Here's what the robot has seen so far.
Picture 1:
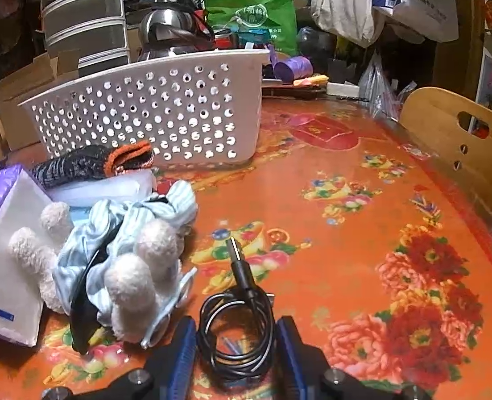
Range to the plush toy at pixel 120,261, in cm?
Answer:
Along the camera's viewing axis, the plush toy at pixel 120,261 is 9.3 cm out.
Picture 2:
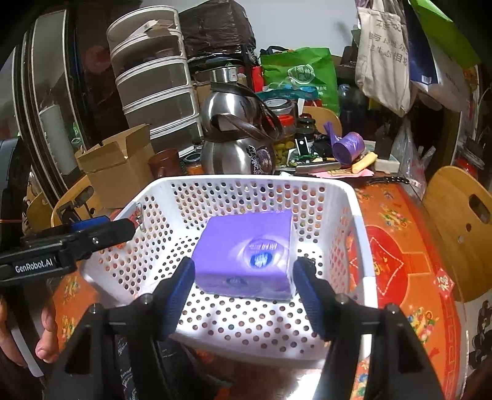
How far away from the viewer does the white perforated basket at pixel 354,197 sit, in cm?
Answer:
Measured from the camera, the white perforated basket at pixel 354,197 is 18.7 cm away.
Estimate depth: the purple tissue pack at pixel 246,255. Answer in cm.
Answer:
The distance from the camera to the purple tissue pack at pixel 246,255 comes out to 19.2 cm.
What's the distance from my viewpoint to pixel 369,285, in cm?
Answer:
Seen from the camera, pixel 369,285 lies at a depth of 10.8 cm.
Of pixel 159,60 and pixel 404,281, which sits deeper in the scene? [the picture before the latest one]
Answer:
Of pixel 159,60 and pixel 404,281, the one with the larger depth is pixel 159,60.
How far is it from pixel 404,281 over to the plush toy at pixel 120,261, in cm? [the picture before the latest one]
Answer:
As the crow flies, pixel 404,281 to the plush toy at pixel 120,261 is 17.4 cm.
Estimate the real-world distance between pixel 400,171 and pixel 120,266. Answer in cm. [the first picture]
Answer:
The Euclidean distance from pixel 400,171 to pixel 120,266 measures 32.3 cm.
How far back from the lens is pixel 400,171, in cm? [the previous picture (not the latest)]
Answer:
Pixel 400,171 lies at roughly 30.1 cm from the camera.
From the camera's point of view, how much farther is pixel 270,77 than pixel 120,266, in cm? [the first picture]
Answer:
Pixel 270,77 is farther from the camera than pixel 120,266 by 57.2 cm.
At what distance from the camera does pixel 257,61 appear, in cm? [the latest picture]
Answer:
From the look of it, pixel 257,61 is 82.7 cm from the camera.
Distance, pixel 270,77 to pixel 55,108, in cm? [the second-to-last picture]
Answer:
Taking depth into account, pixel 270,77 and pixel 55,108 are 54.2 cm apart.
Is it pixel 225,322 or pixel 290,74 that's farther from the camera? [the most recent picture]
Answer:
Comparing how far pixel 225,322 and pixel 290,74 are from the camera, the farther is pixel 290,74.
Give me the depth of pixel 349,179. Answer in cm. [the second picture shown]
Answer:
Measured from the camera, pixel 349,179 is 41.9 cm away.
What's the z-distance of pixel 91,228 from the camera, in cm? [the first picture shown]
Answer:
Pixel 91,228 is at a depth of 13.6 cm.
